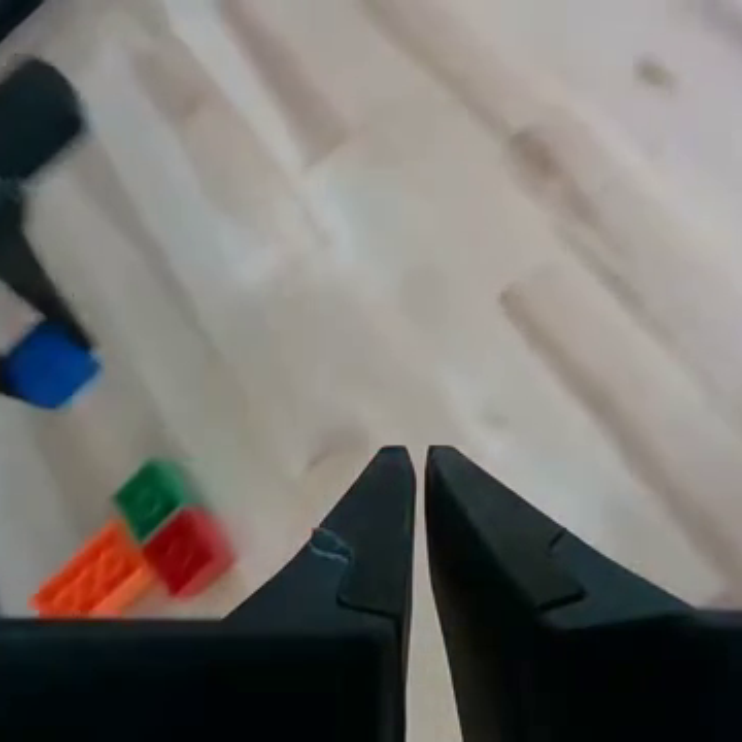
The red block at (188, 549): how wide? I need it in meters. 0.034 meters
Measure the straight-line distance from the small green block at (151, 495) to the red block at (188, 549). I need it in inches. 1.4 inches
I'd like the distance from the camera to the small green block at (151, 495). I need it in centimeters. 33.6 centimeters
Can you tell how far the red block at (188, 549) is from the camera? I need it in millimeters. 322 millimeters
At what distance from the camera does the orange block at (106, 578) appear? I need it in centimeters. 33.4 centimeters
